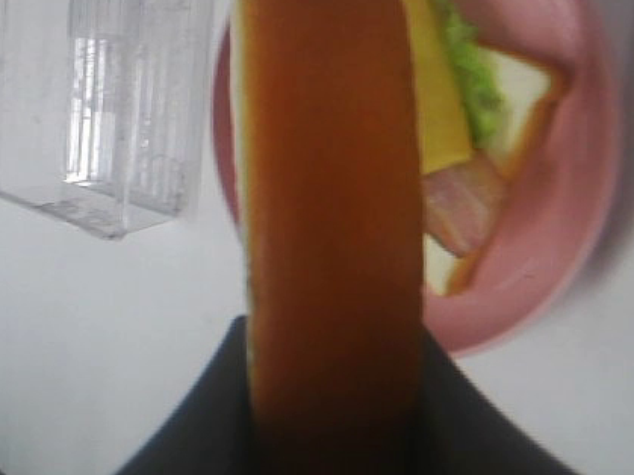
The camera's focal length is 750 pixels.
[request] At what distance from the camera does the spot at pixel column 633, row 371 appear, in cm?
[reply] 31.1
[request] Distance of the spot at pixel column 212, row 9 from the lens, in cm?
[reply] 42.3
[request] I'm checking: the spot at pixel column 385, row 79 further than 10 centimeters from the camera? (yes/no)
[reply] No
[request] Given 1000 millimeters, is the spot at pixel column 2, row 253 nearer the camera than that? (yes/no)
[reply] Yes
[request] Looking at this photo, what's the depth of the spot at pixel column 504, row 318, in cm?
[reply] 31.3
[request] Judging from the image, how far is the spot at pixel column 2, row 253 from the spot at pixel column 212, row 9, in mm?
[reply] 282
